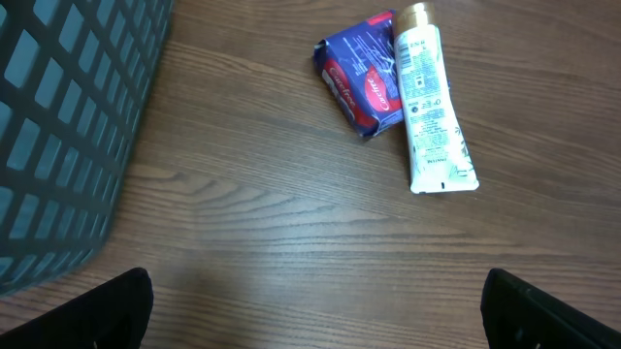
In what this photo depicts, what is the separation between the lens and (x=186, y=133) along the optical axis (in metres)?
0.365

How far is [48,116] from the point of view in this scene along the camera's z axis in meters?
0.184

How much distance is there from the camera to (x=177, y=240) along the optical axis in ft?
1.103

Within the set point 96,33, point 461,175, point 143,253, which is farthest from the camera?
point 461,175

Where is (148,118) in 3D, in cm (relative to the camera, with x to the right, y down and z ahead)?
(-18.8, -6.5, 36.0)

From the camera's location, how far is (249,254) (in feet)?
1.135

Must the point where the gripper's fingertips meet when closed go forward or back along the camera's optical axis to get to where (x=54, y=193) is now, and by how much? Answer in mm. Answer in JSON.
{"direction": "forward", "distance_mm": 112}

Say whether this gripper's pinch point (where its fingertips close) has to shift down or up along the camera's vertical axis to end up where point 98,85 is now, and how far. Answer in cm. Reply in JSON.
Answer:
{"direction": "up", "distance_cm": 10.0}

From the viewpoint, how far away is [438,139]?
1.145 ft

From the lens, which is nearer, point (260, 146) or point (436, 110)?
point (436, 110)

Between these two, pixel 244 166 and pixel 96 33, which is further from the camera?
pixel 244 166

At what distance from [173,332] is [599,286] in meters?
0.526

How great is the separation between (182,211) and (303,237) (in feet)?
0.445

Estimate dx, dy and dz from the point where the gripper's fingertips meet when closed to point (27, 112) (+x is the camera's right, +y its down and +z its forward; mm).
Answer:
(-151, -67, 71)

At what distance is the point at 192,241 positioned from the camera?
0.339 m

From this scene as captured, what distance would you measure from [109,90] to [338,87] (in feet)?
0.778

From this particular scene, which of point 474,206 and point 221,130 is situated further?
point 474,206

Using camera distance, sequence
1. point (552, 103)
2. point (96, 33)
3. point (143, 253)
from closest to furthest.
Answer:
point (96, 33), point (143, 253), point (552, 103)

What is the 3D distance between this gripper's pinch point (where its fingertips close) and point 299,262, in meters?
0.266

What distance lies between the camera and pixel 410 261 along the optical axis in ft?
1.232

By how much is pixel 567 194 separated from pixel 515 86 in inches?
6.70

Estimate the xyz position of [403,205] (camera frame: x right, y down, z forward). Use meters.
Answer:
(0.112, 0.037, 0.390)

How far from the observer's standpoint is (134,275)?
0.087m

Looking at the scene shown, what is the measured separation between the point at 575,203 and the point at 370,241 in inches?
12.14

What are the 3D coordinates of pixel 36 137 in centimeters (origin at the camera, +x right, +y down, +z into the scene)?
(-15.7, -2.2, 17.7)

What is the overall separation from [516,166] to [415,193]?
0.527ft

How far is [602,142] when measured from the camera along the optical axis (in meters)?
0.468
